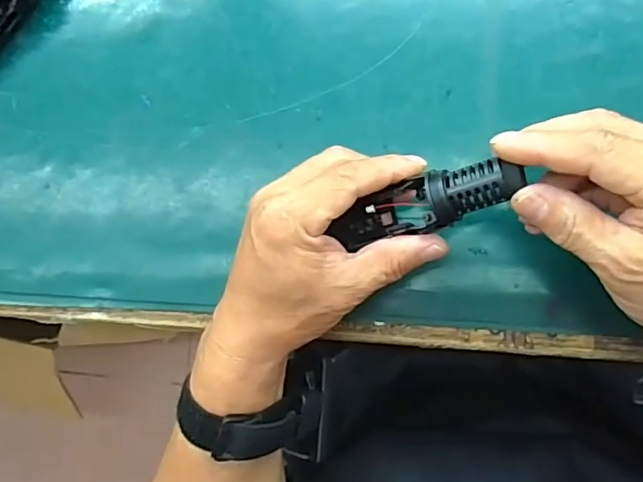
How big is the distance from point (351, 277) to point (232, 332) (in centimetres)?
7.0

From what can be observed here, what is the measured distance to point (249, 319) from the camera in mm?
292

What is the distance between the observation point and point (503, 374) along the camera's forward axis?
501mm

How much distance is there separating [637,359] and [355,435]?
0.652 ft

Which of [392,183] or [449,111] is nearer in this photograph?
[392,183]

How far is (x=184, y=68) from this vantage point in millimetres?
371

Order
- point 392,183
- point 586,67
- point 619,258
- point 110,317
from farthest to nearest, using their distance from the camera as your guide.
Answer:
point 110,317, point 586,67, point 392,183, point 619,258

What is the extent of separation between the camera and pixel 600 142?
226 millimetres

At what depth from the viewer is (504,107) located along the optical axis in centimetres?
32.5

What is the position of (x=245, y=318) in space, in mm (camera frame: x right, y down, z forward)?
(-39, 40, 293)

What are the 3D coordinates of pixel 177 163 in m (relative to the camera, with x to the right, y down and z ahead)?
(-0.096, -0.054, 0.370)

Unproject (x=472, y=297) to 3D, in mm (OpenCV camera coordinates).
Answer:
(93, 34, 330)

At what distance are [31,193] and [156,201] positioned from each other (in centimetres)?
9.3

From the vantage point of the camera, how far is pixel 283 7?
0.36 m

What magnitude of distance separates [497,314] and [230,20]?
0.861 feet

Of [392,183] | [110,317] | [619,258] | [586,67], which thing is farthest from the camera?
[110,317]

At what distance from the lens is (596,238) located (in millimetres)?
239

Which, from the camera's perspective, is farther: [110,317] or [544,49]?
[110,317]

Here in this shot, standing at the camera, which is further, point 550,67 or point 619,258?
point 550,67

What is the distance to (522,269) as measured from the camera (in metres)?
0.32

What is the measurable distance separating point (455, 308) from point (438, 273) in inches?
0.91

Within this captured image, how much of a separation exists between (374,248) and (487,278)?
84 mm

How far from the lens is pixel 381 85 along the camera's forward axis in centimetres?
34.3
